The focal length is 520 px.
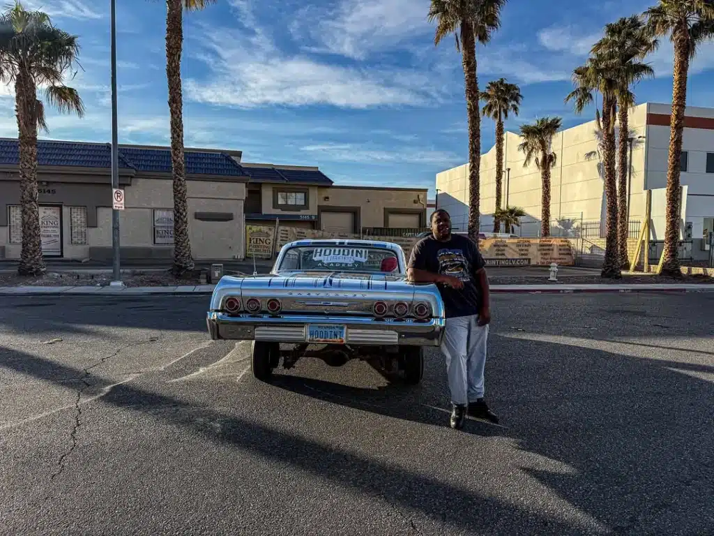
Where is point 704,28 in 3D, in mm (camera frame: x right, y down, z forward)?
(12416, -8556, 18594)

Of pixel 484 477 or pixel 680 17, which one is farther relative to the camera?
pixel 680 17

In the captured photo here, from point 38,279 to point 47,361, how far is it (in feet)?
38.9

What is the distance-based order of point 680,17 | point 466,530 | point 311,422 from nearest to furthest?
point 466,530 → point 311,422 → point 680,17

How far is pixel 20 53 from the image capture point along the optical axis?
15734mm

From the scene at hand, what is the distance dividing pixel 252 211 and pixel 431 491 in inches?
1452

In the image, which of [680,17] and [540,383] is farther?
[680,17]

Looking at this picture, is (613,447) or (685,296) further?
(685,296)

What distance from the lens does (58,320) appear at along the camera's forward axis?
31.8ft

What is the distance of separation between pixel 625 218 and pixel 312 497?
2513 cm

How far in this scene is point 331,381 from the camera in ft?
18.8

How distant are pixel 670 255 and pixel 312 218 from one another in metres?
24.7

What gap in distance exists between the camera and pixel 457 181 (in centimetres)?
5794

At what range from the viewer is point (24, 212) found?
53.6 feet

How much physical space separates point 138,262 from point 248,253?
5.74 meters

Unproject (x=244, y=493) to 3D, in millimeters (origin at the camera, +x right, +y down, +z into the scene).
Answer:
(-700, 1402, 3234)

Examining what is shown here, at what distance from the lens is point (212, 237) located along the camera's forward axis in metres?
25.8

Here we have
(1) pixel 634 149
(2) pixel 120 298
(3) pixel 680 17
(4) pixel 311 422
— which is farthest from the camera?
(1) pixel 634 149

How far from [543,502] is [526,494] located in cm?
12

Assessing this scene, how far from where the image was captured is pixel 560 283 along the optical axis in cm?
1892

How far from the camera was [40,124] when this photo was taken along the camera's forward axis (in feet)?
55.0

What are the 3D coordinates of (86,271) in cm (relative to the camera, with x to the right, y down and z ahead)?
(-971, 11, 1866)

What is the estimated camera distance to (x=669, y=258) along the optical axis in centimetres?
1984
